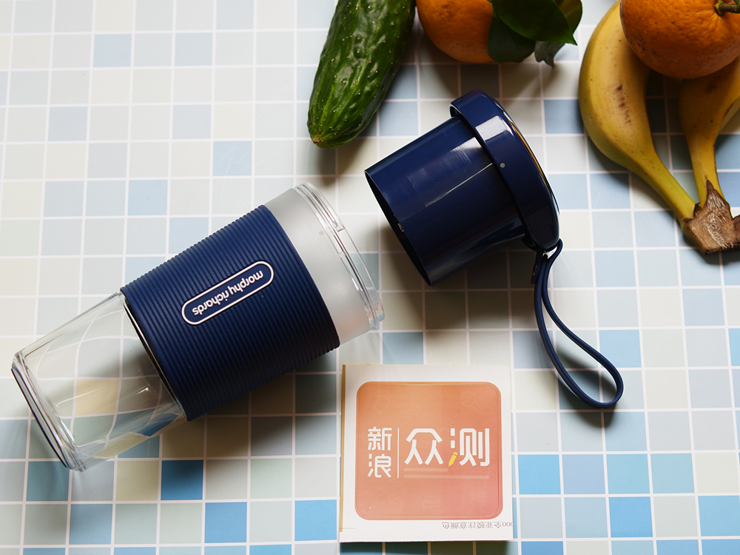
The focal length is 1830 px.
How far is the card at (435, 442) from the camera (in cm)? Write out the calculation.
Edges: (425, 365), (425, 542)
Physical span ~ 9.0 cm
Span in pixels = 542 - 365 = 177 px
Depth = focal length * physical span / span in pixels = 1830 * 9.0 / 177 = 93.1 cm
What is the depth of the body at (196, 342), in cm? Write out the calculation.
Edges: (29, 409), (355, 247)
Physical span ~ 18.2 cm
Span in pixels = sqrt((355 - 29)**2 + (409 - 247)**2) = 364 px
Depth = focal length * physical span / span in pixels = 1830 * 18.2 / 364 = 91.5 cm
